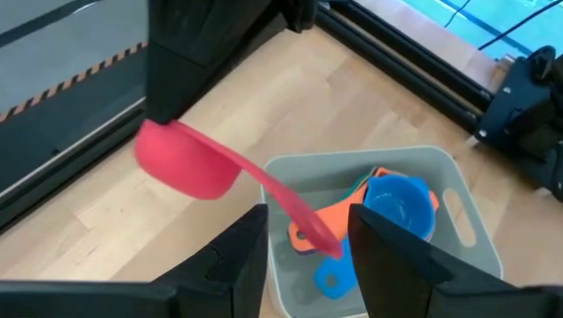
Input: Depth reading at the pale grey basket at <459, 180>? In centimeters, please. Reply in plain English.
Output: Relative to the camera, the pale grey basket at <459, 180> sits at a depth of 30.9 cm.
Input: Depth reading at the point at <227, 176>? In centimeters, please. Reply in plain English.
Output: Relative to the camera, the point at <227, 176> sits at a depth of 16.5 cm.
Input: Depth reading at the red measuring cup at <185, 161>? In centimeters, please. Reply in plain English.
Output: Relative to the camera, the red measuring cup at <185, 161> sits at a depth of 15.5 cm.
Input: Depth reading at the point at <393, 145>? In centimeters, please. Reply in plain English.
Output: Relative to the camera, the point at <393, 145> sits at a depth of 41.3 cm.
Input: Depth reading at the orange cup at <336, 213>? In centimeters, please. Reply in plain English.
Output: Relative to the camera, the orange cup at <336, 213> sits at a depth of 28.8 cm.
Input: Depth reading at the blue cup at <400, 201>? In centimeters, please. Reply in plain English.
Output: Relative to the camera, the blue cup at <400, 201> sits at a depth of 31.4 cm.
